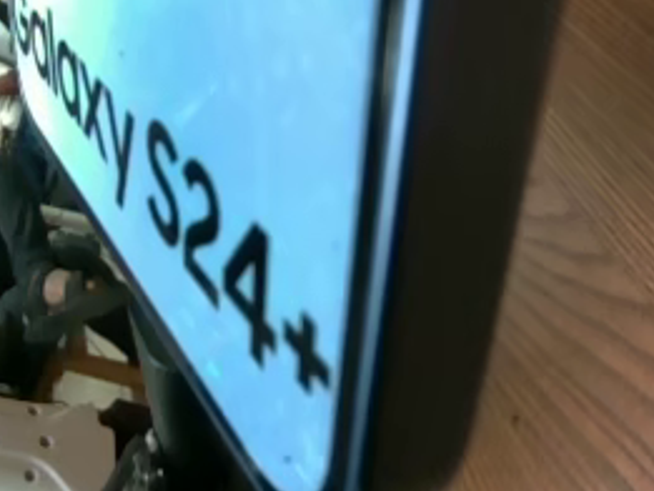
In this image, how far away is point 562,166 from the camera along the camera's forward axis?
1.347 feet

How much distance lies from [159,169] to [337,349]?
0.023 m

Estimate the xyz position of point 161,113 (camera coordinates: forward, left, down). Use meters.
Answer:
(0.052, 0.011, -0.009)

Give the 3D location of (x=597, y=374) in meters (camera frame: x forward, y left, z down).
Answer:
(0.368, -0.112, 0.054)

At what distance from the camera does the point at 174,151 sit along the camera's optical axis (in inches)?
2.03

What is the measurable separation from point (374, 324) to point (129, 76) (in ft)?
0.101

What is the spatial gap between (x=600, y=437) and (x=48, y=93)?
32.6 centimetres

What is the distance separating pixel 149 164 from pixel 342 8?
27 millimetres

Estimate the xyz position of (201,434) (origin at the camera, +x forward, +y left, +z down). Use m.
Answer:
(0.085, 0.013, 0.020)

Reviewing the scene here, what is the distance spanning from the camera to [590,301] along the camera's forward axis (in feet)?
1.245

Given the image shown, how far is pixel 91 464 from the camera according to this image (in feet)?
1.248

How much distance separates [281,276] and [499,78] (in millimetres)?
15

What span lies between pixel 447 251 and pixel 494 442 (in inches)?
15.54

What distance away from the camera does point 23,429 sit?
0.368 m

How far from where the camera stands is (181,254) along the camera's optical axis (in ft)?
0.176

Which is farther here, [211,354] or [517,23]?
[211,354]

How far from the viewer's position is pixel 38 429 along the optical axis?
37.4 cm

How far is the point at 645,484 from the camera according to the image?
0.339 m

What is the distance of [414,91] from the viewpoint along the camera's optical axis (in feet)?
0.102
